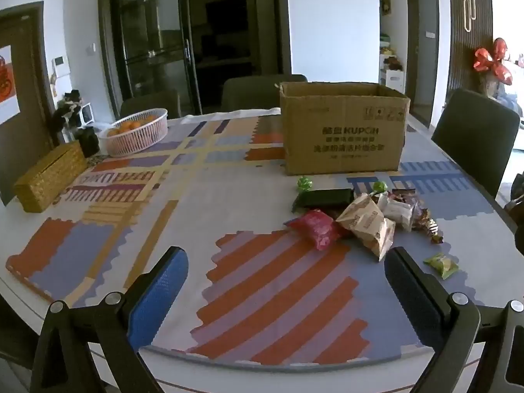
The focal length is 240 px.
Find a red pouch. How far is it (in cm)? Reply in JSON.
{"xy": [313, 224], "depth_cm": 30.1}
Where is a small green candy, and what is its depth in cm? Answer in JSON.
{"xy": [304, 184], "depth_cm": 39.7}
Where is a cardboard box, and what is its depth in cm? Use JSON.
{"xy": [337, 127], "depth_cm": 39.7}
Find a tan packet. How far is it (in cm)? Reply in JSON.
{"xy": [363, 217], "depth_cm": 28.8}
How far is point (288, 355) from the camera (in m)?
0.183
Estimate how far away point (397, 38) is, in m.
3.108
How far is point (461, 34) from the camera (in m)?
1.680
